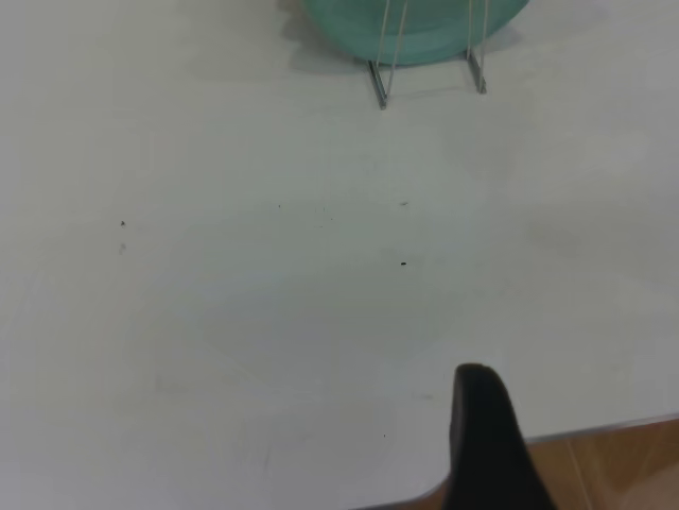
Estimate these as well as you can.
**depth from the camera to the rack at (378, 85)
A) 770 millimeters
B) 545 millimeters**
B) 545 millimeters

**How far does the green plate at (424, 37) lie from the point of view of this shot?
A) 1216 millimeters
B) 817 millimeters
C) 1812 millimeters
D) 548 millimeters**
D) 548 millimeters

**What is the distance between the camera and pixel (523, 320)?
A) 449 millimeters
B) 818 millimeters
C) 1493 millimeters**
A) 449 millimeters

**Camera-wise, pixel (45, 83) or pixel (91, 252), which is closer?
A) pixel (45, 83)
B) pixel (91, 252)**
B) pixel (91, 252)

